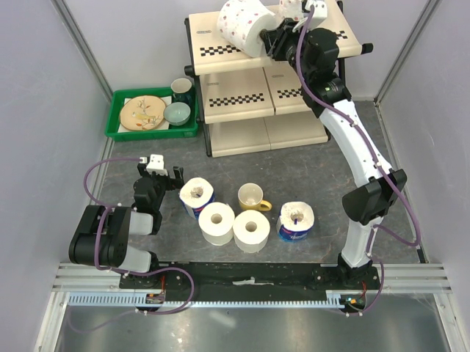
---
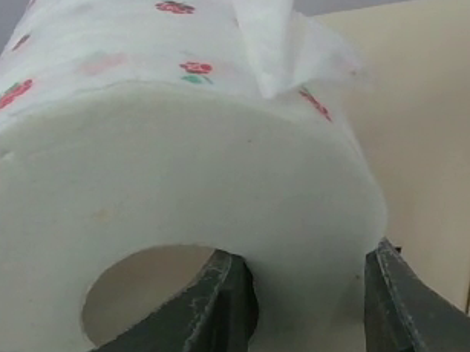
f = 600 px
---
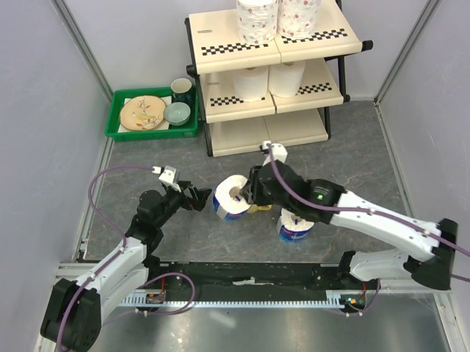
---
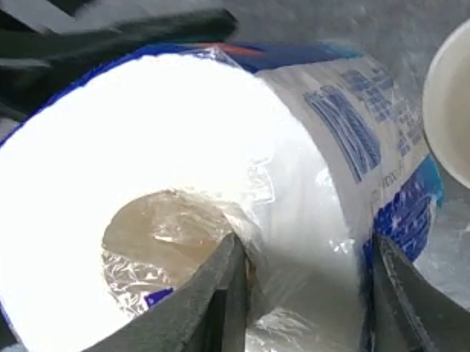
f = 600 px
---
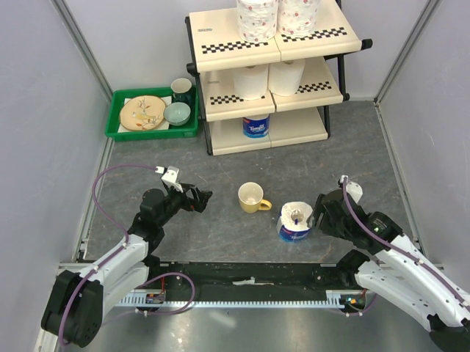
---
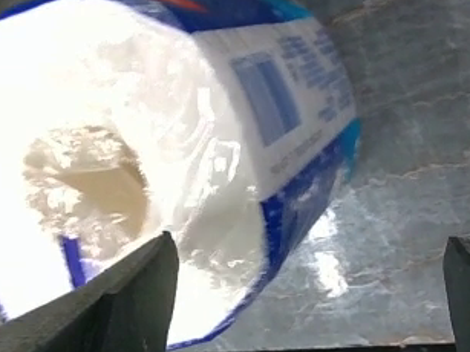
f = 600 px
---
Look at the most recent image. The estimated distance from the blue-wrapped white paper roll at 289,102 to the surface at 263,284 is 5.1 centimeters.
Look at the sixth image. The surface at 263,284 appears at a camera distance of 16.0 centimeters.
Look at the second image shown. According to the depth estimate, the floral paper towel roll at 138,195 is 11.3 centimeters from the camera.
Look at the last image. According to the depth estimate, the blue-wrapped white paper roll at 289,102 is 16.9 centimeters from the camera.
